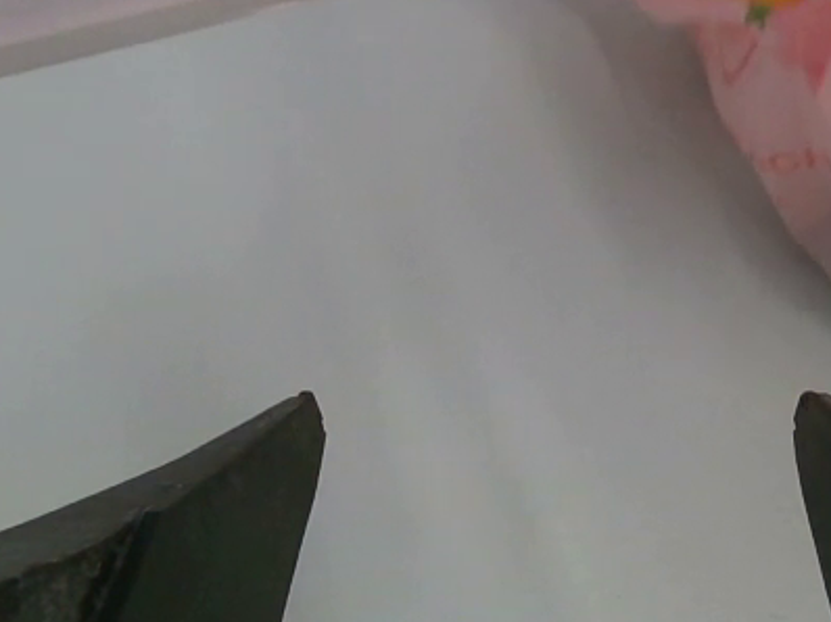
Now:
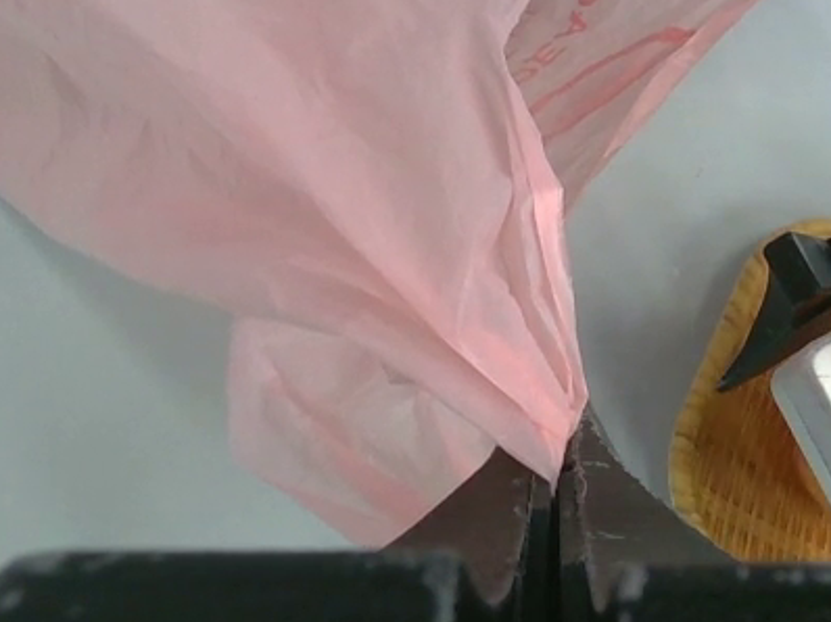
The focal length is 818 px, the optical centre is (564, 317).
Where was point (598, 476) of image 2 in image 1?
on the gripper
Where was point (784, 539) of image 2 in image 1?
out of view
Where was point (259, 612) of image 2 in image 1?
on the gripper
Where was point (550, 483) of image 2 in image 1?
on the gripper
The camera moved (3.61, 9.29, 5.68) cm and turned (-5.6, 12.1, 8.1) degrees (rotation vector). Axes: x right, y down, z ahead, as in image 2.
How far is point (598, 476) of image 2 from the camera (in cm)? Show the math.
Same point in image 1: it moves with the camera, so can't triangulate
Depth ≈ 10.5 cm
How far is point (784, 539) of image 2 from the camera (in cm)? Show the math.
Same point in image 1: out of view, so can't triangulate
Depth ≈ 36.1 cm
